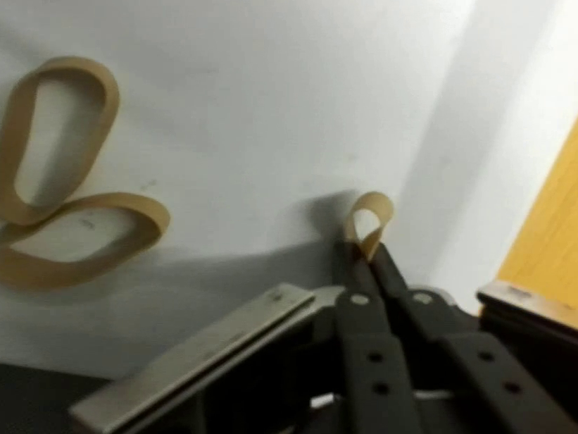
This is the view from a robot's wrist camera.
Input: What's the camera depth reading for the spot at x=423, y=411?
[A] 134 millimeters
[B] 90 millimeters
Output: B
Input: How far off is the spot at x=48, y=305 from whoever took this picture?
[A] 74 millimeters
[B] 114 millimeters
[C] 177 millimeters
Output: C
Input: Tell me the distance from the camera to the spot at x=70, y=215.
[A] 79 millimeters
[B] 333 millimeters
[C] 163 millimeters
Output: C
